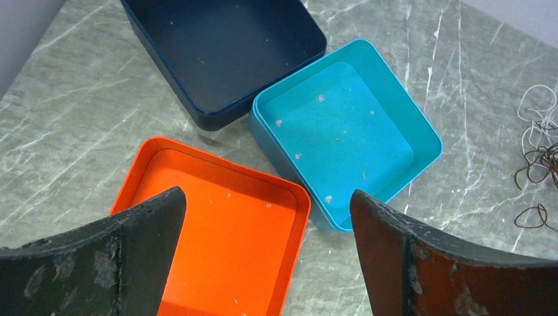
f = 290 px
The dark blue tray @ (226, 46): still ahead of the fingertips after they advance 20 inches in the direction they face? Reply YES or NO.

NO

If I wanted my jaws lined up with the dark blue tray @ (226, 46), how far would I slide sideways? Reply in plain English.

Estimate: 2.6 inches left.

Does the orange tray @ (247, 207) sit on the left-hand side of the gripper in this picture? Reply YES or NO.

YES

find the forward offset of the orange tray @ (247, 207) from the fingertips along the approach axis
Reply in plain English.

Something like 3.5 inches.

